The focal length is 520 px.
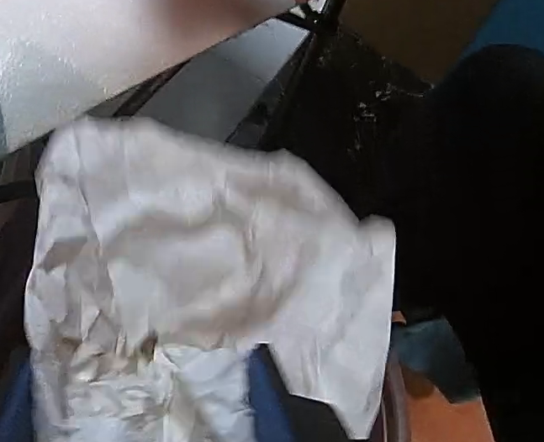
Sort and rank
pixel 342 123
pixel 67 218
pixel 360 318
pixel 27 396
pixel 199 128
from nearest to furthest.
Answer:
1. pixel 27 396
2. pixel 67 218
3. pixel 360 318
4. pixel 199 128
5. pixel 342 123

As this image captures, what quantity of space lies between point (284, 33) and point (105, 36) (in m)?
0.917

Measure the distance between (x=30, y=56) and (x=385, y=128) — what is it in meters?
0.885

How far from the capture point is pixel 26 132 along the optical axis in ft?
0.509

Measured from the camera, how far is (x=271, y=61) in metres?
0.976

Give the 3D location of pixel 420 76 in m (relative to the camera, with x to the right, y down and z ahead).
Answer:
(0.346, -0.316, 1.104)

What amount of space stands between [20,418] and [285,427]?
0.165 feet

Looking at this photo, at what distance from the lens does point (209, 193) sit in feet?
0.437

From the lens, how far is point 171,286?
0.400ft

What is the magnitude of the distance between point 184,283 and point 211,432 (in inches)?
1.43

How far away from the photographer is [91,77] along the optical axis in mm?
172

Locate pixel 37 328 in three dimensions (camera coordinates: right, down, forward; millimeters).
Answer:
(-52, 25, 106)

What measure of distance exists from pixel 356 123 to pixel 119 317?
0.897 m

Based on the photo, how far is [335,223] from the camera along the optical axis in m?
0.147

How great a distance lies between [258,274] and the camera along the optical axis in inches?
5.14

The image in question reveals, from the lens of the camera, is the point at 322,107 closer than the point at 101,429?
No

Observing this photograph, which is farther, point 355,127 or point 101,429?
point 355,127

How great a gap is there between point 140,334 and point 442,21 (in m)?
1.048

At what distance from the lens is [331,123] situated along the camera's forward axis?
946 mm

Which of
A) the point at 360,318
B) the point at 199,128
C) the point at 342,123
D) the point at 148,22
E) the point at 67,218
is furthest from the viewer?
the point at 342,123

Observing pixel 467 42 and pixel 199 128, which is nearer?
pixel 199 128

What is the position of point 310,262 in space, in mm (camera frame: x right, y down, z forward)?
(11, 11, 139)

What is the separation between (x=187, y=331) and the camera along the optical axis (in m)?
0.121
